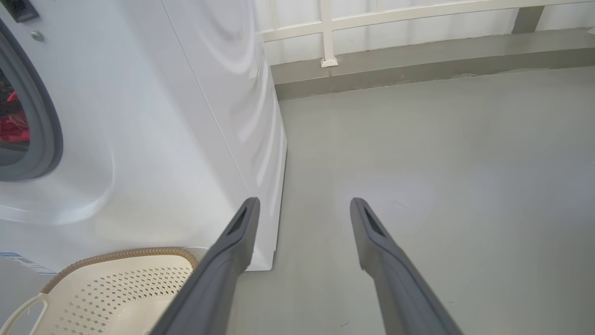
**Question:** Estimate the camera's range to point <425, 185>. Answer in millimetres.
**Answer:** 555 millimetres

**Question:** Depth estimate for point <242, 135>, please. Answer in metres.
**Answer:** 0.348 metres

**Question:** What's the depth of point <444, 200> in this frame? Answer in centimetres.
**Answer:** 51.8 centimetres

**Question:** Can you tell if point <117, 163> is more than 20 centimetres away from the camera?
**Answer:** yes

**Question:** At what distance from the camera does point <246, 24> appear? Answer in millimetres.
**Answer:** 416 millimetres

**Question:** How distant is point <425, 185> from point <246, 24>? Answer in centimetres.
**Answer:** 52.5 centimetres

